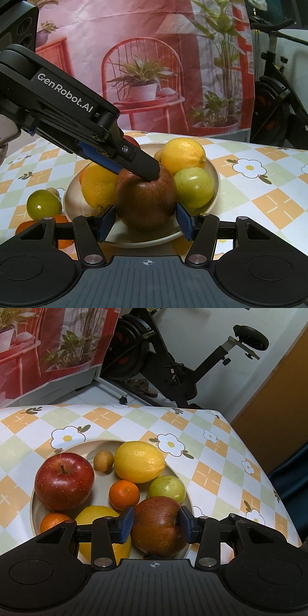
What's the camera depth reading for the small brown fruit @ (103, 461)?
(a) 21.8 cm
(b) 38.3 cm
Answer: a
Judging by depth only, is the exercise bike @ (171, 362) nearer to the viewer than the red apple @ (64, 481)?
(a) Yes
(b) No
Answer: b
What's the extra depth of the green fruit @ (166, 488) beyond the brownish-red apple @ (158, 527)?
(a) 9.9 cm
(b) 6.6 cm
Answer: b
